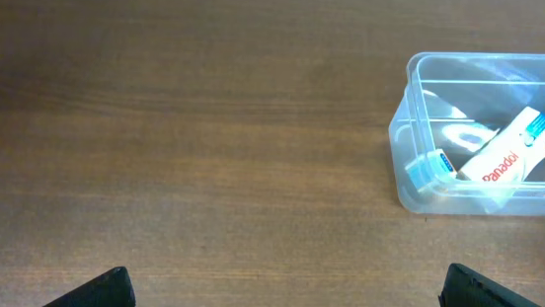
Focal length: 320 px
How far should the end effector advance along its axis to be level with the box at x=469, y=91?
10.5in
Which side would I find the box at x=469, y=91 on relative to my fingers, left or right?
Right
